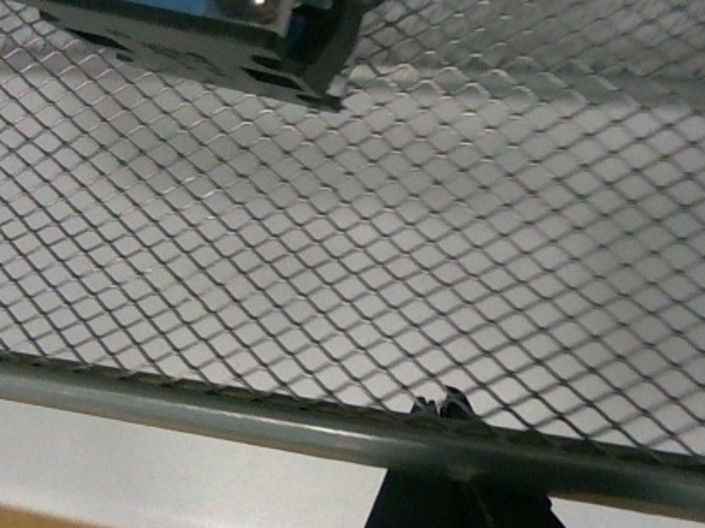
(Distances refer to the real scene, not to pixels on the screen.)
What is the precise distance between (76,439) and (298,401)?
0.452ft

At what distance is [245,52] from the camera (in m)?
0.09

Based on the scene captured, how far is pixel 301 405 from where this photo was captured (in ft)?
0.28

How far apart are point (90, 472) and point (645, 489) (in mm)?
164

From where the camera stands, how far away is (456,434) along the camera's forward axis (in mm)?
84

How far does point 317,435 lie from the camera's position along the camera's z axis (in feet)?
0.27

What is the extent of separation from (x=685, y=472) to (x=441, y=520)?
28mm

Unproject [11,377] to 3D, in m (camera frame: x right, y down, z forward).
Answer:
(-0.043, 0.014, 0.086)

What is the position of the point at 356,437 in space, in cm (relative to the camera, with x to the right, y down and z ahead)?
(0.1, 2.1, 8.3)

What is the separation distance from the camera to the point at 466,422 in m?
0.09

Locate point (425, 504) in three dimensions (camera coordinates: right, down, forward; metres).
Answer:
(0.008, 0.027, 0.076)

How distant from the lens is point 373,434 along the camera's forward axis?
0.08m

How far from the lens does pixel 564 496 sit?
80mm

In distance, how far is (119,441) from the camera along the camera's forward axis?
19.4 centimetres

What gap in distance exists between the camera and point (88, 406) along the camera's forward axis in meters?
0.09
